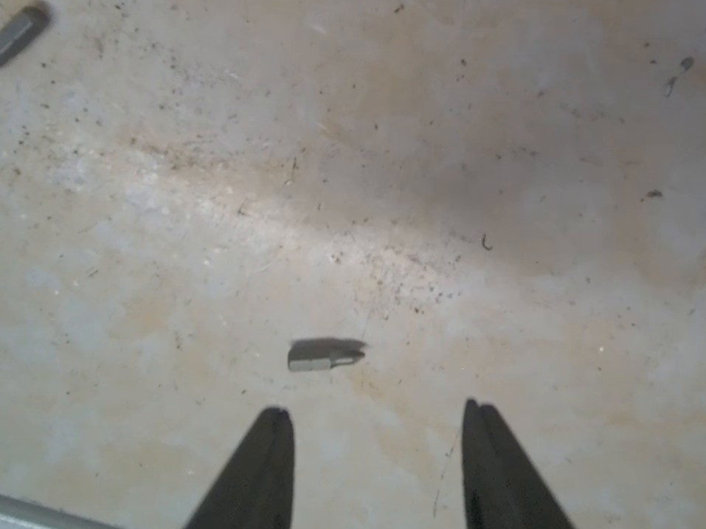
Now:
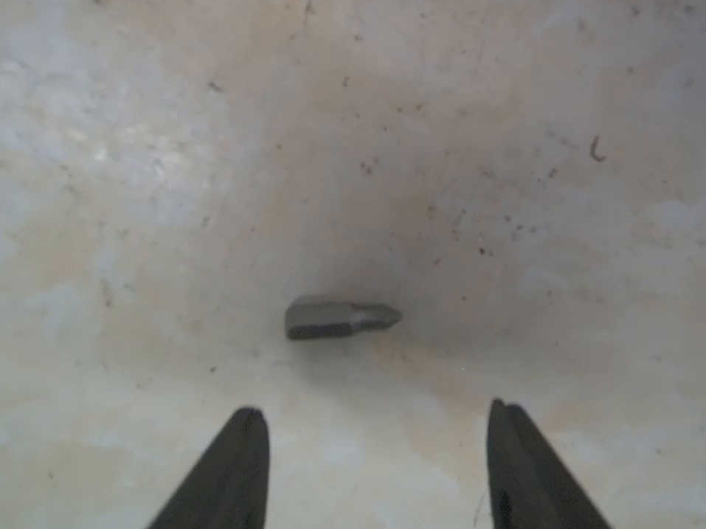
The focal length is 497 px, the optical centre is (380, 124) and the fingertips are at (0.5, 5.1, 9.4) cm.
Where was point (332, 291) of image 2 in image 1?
[319, 337]
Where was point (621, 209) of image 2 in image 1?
[509, 281]
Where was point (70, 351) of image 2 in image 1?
[155, 378]
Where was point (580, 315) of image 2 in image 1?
[491, 355]
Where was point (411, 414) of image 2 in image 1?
[379, 425]
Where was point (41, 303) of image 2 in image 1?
[138, 346]
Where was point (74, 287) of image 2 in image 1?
[158, 336]
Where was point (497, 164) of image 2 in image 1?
[420, 253]
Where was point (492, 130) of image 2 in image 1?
[414, 232]
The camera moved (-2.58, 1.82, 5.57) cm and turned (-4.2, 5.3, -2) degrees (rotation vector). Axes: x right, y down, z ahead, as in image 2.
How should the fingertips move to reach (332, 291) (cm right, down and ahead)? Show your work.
Same point in image 1: (319, 337)
Lens distortion: small
Corrected for the turn = (319, 337) rotated by (4.2, -5.3, 2) degrees = (267, 295)
Shift in x = 267 - 332 = -65 px
Pixels from centre = 267 - 380 = -113 px
Depth = (focal length · move right - pixels from centre · move ahead) / shift = (497 · (-2.58) - (-113) · 5.57) / (-65) = (-1282.26 - (-629.41)) / (-65) = -652.85 / (-65) = 10.0 cm
Right of the camera ≈ -1.0 cm
Down from the camera ≈ 3.1 cm
Offset = (right, down, depth) - fingertips = (-1.0, 3.1, 10.0) - (0.5, 5.1, 9.4) = (-1.5, -2.0, 0.6) cm
Would closing now pinch that exact spot? maybe
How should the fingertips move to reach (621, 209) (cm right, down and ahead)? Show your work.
Same point in image 1: (509, 281)
Lens distortion: small
Corrected for the turn = (509, 281) rotated by (4.2, -5.3, 2) degrees = (454, 243)
Shift in x = 454 - 621 = -167 px
Pixels from centre = 454 - 380 = 74 px
Depth = (focal length · move right - pixels from centre · move ahead) / shift = (497 · (-2.58) - 74 · 5.57) / (-167) = (-1282.26 - 412.18) / (-167) = -1694.44 / (-167) = 10.1 cm
Right of the camera = (x - centre x) · depth / focal length = (621 - 380) · 10.1 / 497 = 4.9 cm
Down from the camera = (y - centre y) · depth / focal length = (209 - 124) · 10.1 / 497 = 1.7 cm
Offset = (right, down, depth) - fingertips = (4.9, 1.7, 10.1) - (0.5, 5.1, 9.4) = (4.4, -3.4, 0.7) cm
Would closing now pinch that exact spot? no
